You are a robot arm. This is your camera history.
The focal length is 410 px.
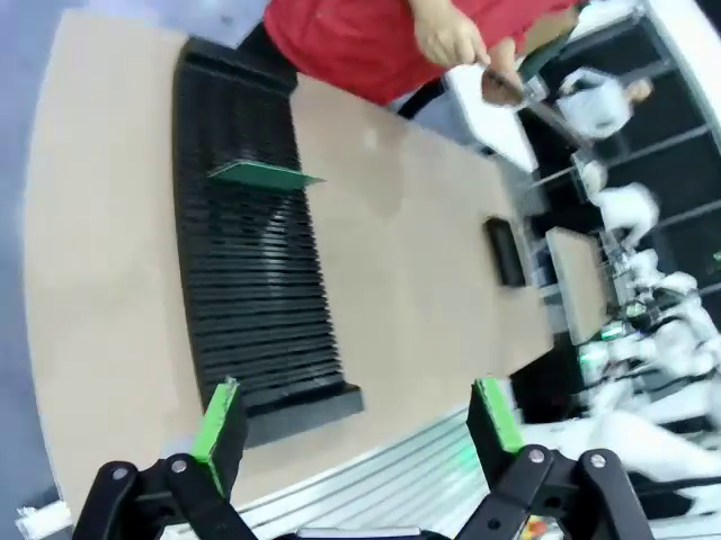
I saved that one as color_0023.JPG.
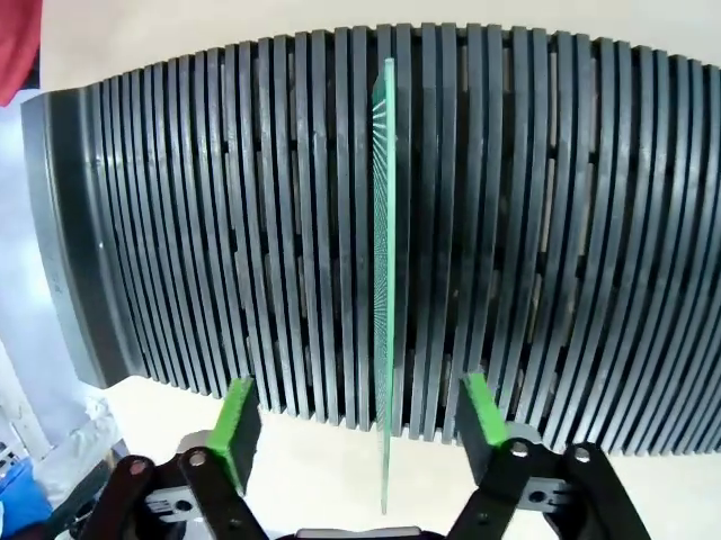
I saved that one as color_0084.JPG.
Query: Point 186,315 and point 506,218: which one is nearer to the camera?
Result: Point 506,218
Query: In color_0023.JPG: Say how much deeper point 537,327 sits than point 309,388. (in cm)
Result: 61.0 cm
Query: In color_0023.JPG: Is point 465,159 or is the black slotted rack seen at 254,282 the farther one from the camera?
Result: Point 465,159
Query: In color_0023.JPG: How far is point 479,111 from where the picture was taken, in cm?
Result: 132.8 cm
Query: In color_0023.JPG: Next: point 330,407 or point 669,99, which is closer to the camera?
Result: Point 330,407
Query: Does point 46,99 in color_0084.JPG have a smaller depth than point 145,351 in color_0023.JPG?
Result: Yes
